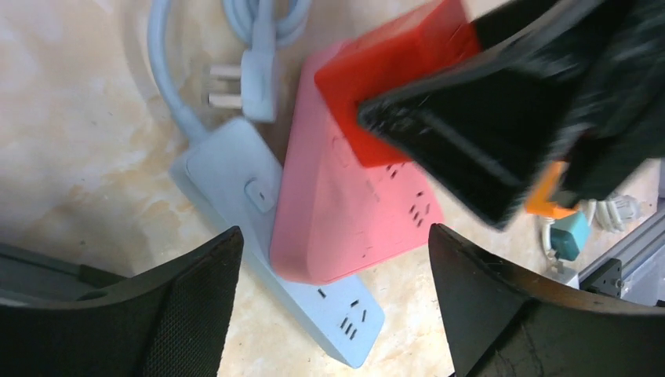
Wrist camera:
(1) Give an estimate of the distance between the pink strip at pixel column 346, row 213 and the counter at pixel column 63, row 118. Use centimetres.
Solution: I'd say 14.2 cm.
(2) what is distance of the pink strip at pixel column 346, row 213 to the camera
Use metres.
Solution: Its depth is about 0.179 m.
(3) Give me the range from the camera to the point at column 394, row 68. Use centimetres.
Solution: The depth is 14.9 cm.
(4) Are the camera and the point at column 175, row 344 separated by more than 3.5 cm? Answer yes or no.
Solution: yes
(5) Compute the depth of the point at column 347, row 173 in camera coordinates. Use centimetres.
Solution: It's 18.1 cm away.
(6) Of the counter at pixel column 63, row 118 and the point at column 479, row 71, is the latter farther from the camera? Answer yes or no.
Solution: no
